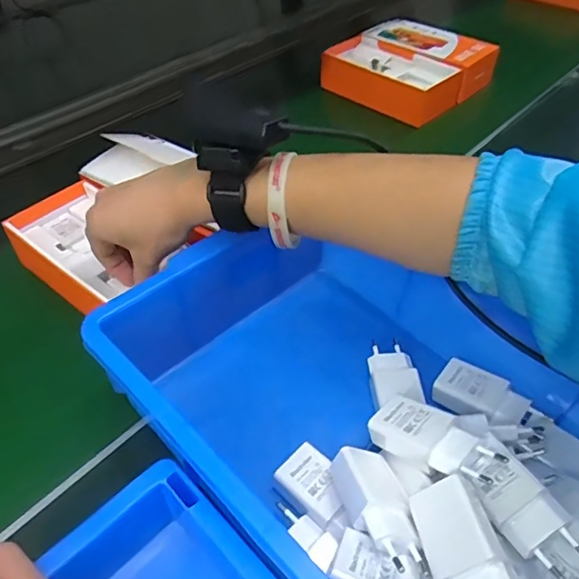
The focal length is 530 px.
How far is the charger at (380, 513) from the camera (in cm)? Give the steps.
Endpoints: (350, 446), (412, 578)
True size ≈ 8.8 cm
Size in pixels = √((412 - 350)² + (578 - 446)²) = 146 px
Distance = focal length × true size / size in pixels = 530 × 8.8 / 146 = 31.9 cm
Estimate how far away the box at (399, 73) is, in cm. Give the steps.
Endpoints: (327, 48), (477, 91)
True size ≈ 23.4 cm
Size in pixels = √((477 - 327)² + (91 - 48)²) = 156 px
Distance = focal length × true size / size in pixels = 530 × 23.4 / 156 = 79.5 cm
